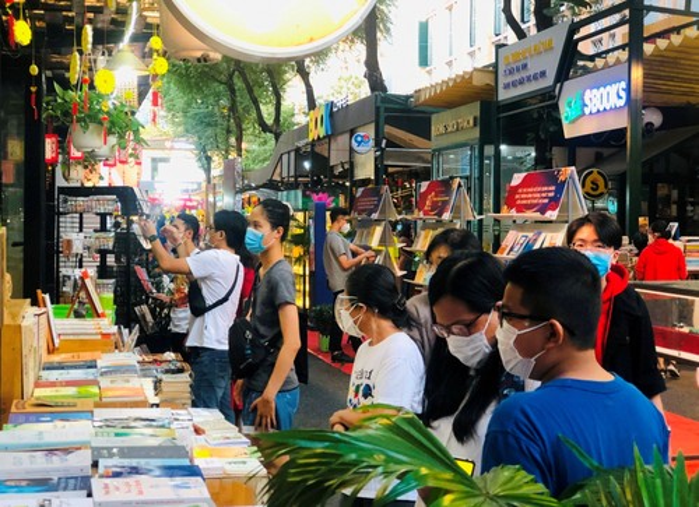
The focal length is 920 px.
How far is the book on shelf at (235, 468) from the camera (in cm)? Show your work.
Edge pixels: (200, 468), (263, 466)
Real size: about 22.5 cm
Size in the image = sqrt((263 - 200)^2 + (468 - 466)^2) = 63 px
Depth = focal length * real size / size in the image = 920 * 22.5 / 63 = 328.6 cm
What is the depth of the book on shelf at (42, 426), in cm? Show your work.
Edge pixels: (3, 427), (92, 425)
Real size: about 35.6 cm
Size in the image = sqrt((92 - 3)^2 + (427 - 425)^2) = 89 px
Depth = focal length * real size / size in the image = 920 * 35.6 / 89 = 368.0 cm
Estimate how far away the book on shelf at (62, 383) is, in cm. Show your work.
Edge pixels: (34, 384), (98, 381)
Real size: about 33.0 cm
Size in the image = sqrt((98 - 34)^2 + (384 - 381)^2) = 64 px
Depth = focal length * real size / size in the image = 920 * 33.0 / 64 = 474.4 cm
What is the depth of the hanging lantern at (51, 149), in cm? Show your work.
Edge pixels: (51, 133), (51, 165)
Real size: about 42.2 cm
Size in the image = 165 - 133 = 32 px
Depth = focal length * real size / size in the image = 920 * 42.2 / 32 = 1213.2 cm
